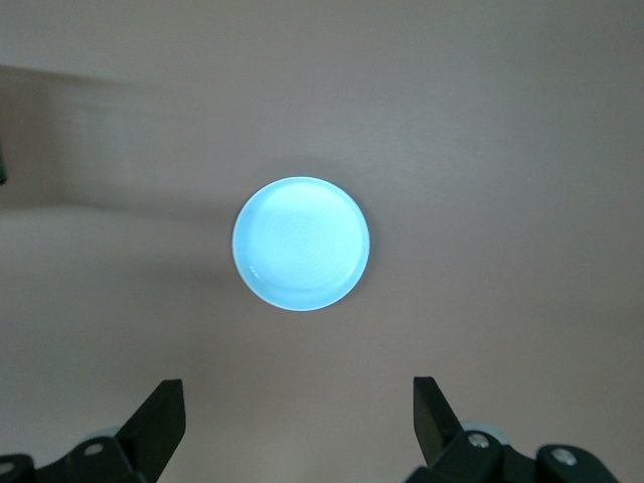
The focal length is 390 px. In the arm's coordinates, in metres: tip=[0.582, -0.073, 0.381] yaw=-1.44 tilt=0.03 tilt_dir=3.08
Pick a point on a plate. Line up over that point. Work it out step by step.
Plate: pixel (300, 231)
Where the gripper would land: (315, 246)
Error right in the image ≈ -0.021 m
Error up in the image ≈ 0.020 m
Image right, in the arm's axes = (cos(yaw), sin(yaw)) = (cos(-1.44), sin(-1.44)) = (0.130, -0.991)
Image up, in the arm's axes = (-sin(yaw), cos(yaw)) = (0.991, 0.130)
Move = error right × image right + error up × image up = -0.021 × (0.130, -0.991) + 0.020 × (0.991, 0.130) = (0.017, 0.023) m
New position = tip + move = (0.582, -0.073) + (0.017, 0.023) = (0.599, -0.050) m
Distance to move = √(0.017² + 0.023²) = 0.029 m
Lined up already (within 0.02 m)? 0.029 ≥ 0.02, so no
